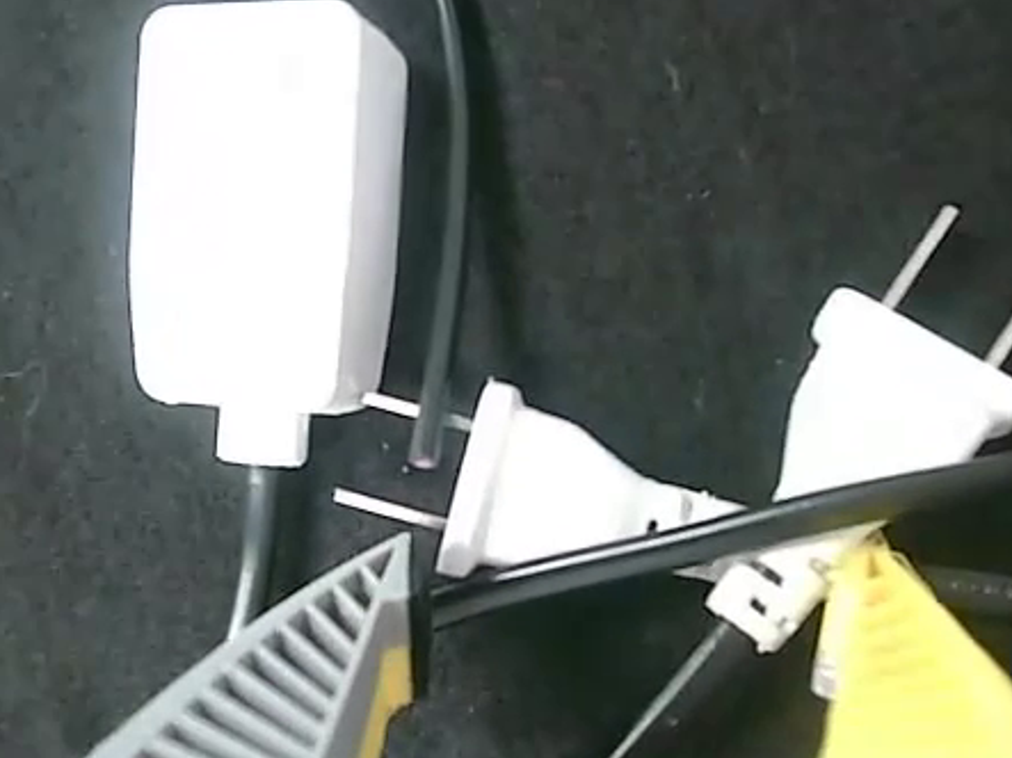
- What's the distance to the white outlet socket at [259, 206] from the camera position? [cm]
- It's roughly 12.6 centimeters from the lens.
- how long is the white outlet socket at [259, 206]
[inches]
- I'd guess 2.3 inches.
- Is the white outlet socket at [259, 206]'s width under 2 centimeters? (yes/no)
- No.
